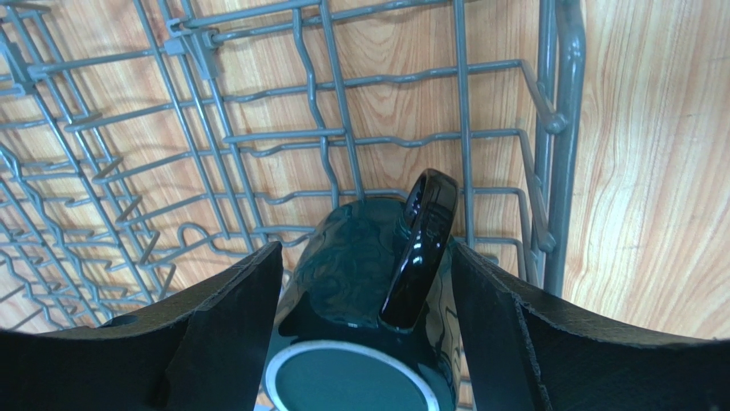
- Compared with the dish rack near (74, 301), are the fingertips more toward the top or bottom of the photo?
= top
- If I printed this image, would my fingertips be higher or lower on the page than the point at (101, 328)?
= higher
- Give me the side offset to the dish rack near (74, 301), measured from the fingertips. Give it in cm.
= left 28.3
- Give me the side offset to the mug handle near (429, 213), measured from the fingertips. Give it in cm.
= right 2.3
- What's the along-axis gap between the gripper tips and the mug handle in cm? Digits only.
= 0.7
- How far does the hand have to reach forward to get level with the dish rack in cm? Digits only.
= 7.3
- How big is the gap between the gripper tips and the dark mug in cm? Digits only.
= 3.8
